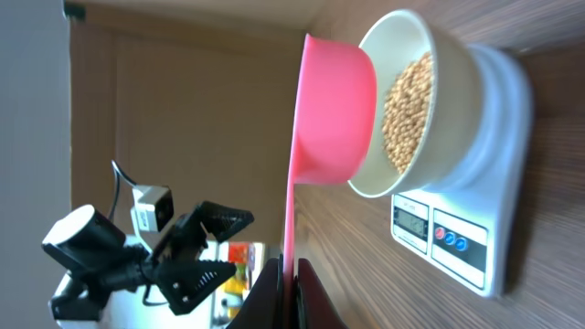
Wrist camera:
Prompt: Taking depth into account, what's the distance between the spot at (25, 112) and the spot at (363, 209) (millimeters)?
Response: 2518

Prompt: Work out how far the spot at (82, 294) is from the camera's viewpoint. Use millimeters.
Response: 375

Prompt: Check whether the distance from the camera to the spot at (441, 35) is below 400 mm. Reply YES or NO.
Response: YES

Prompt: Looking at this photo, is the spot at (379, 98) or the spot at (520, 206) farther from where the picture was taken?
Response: spot at (379, 98)

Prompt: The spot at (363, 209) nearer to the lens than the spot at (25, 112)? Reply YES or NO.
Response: YES

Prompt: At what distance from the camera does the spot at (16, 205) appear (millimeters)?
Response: 2112

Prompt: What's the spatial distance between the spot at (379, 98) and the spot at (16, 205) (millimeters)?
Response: 2743

